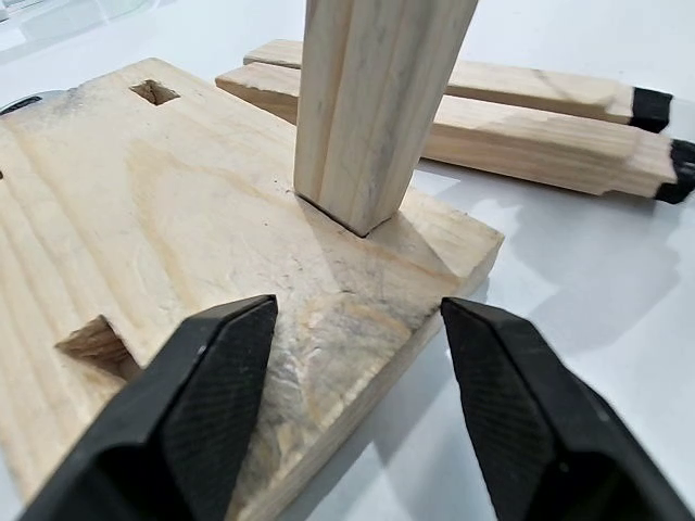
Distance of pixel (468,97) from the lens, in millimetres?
approx. 191 millimetres
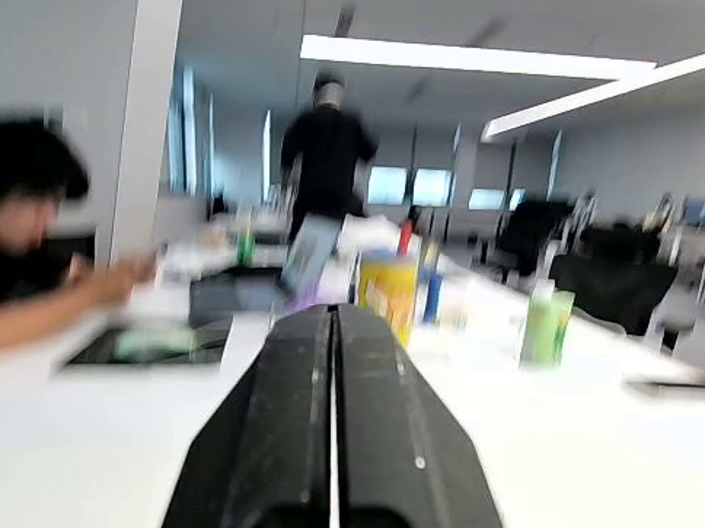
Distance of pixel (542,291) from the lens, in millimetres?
approx. 774 millimetres
